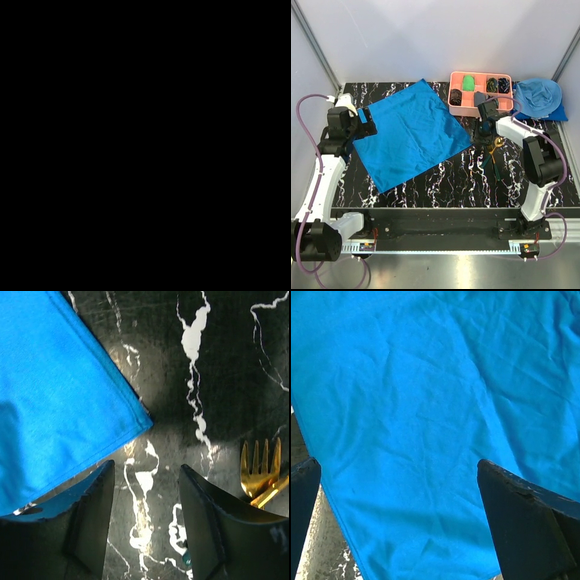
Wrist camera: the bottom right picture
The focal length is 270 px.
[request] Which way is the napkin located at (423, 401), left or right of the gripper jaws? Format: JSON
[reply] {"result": "right"}
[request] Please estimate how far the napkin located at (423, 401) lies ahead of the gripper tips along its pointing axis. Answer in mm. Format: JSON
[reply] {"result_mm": 190}
